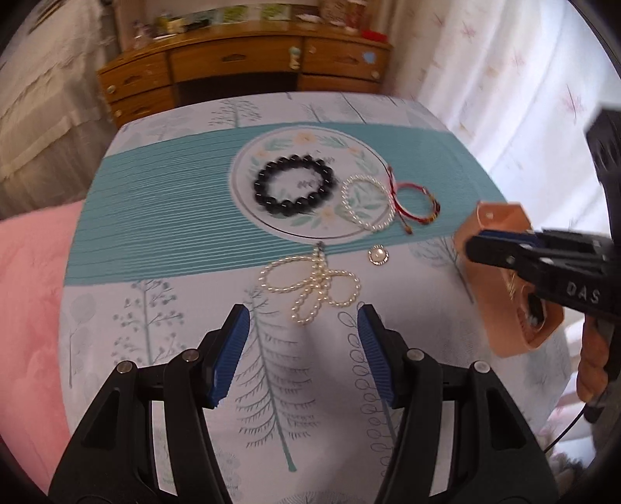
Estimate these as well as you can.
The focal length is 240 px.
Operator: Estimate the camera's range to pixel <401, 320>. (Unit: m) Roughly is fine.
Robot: 0.19 m
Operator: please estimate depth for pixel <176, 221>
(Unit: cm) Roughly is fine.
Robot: 23 cm
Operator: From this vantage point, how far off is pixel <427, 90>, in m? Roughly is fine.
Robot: 0.54 m
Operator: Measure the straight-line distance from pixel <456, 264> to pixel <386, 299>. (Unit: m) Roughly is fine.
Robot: 0.10 m
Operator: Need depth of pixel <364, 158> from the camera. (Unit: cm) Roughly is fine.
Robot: 30 cm
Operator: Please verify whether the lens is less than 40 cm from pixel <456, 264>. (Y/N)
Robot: Y
